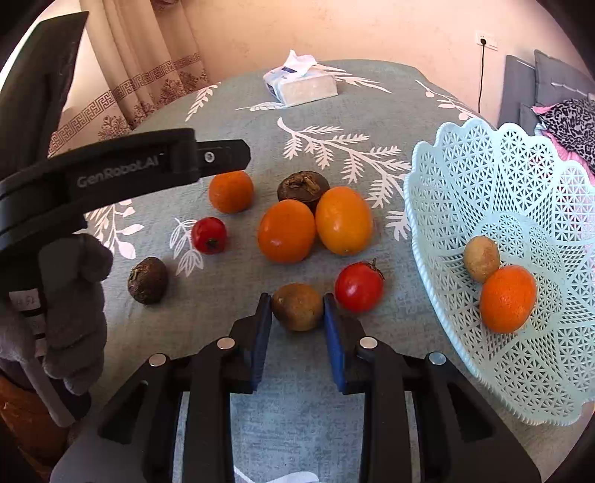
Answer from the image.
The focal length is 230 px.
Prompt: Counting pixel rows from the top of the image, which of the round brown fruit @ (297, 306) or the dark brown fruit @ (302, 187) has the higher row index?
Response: the round brown fruit

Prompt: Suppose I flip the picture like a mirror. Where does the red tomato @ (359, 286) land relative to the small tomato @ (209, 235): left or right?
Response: left

